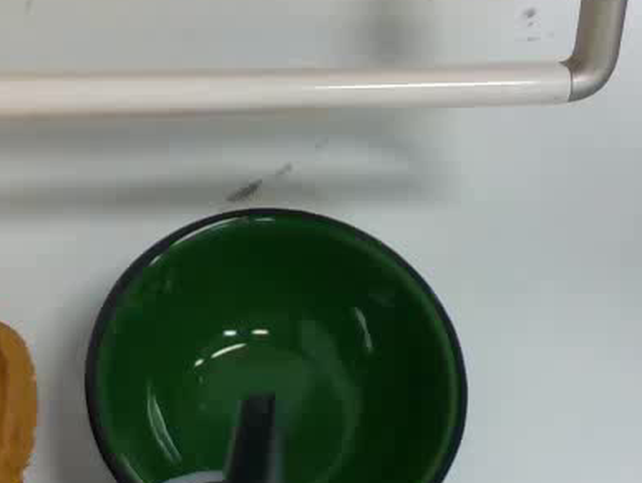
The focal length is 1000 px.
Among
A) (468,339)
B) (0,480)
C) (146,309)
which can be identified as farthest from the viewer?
(468,339)

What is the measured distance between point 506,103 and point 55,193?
21.6 cm

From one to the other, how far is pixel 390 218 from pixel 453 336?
9.9 cm

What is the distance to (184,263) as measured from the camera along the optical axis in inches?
16.29

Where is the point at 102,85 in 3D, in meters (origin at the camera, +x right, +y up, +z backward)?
(-0.078, 0.055, -0.362)

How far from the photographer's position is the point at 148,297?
1.344ft

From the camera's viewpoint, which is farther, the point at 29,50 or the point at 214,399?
the point at 29,50

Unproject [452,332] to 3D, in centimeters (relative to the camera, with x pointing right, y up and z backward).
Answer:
(5.5, -3.8, -42.0)

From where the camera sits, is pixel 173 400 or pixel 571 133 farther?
pixel 571 133

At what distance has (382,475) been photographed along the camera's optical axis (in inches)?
16.52

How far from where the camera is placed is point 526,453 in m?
0.47

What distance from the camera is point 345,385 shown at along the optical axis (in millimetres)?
447

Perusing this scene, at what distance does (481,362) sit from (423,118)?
0.13 meters

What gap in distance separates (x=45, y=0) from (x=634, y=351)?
341 mm

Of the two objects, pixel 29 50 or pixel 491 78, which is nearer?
pixel 491 78

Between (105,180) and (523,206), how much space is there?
8.28 inches

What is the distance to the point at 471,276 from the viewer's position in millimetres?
499

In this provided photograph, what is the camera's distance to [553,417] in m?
0.48

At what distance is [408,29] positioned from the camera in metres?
0.55

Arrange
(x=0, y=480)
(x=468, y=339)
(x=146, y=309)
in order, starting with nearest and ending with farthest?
(x=0, y=480) → (x=146, y=309) → (x=468, y=339)

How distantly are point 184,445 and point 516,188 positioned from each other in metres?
0.22

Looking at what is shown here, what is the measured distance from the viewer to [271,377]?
44.7 centimetres

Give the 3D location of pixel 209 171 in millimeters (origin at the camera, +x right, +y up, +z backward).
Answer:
(-54, 34, -492)
